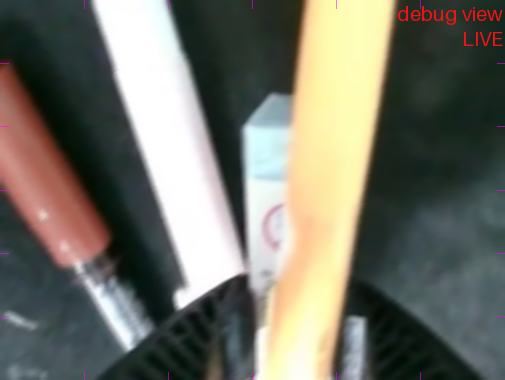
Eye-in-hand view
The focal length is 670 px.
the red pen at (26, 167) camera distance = 0.136 m
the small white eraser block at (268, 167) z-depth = 0.119 m
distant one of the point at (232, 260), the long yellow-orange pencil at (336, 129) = the point at (232, 260)
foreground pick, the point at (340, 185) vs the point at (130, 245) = the point at (340, 185)
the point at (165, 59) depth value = 0.121 m
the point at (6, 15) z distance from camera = 0.128 m
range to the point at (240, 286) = 0.132 m
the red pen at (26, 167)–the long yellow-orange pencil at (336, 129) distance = 0.064 m
